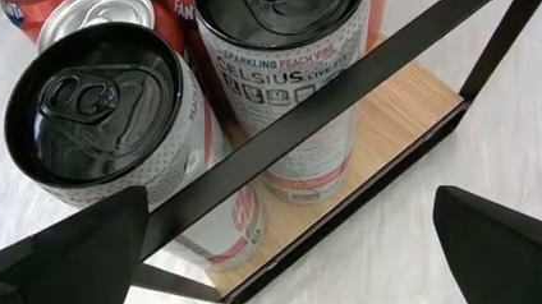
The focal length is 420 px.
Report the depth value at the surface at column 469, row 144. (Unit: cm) About 30.3 cm
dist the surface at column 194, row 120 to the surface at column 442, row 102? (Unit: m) About 0.198 m
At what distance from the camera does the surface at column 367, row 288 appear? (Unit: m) About 0.275 m
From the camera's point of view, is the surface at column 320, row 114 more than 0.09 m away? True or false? True
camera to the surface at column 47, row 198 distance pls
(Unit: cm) About 32.5 cm
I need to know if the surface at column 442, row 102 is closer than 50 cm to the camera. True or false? True
